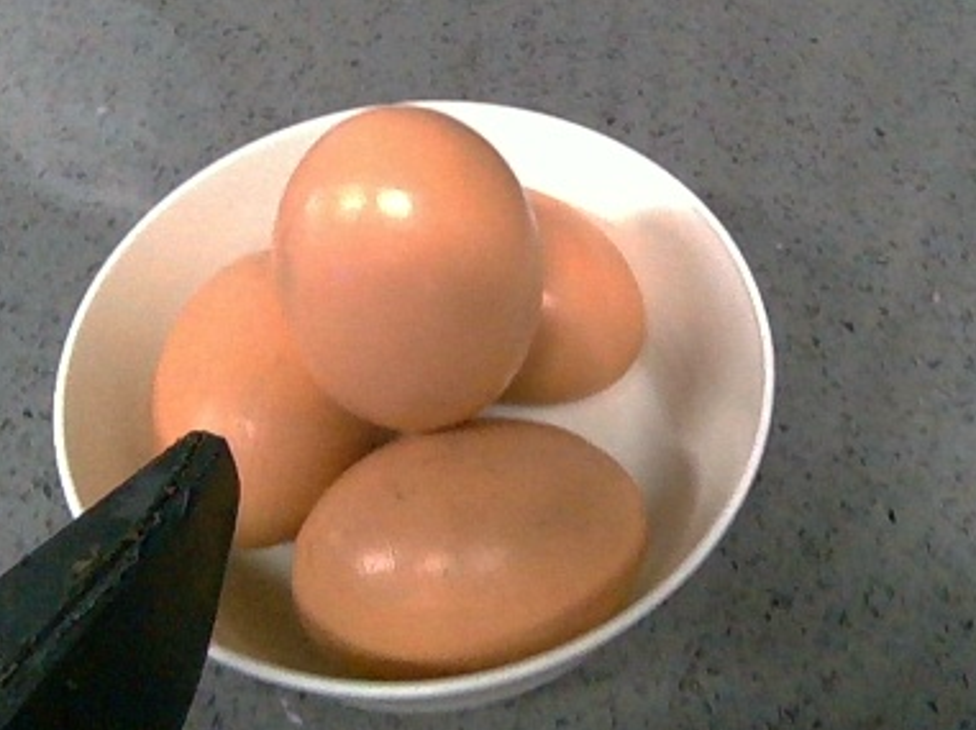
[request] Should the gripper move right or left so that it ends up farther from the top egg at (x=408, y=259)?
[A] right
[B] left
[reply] A
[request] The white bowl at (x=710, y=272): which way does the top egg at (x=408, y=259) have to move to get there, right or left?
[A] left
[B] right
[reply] B
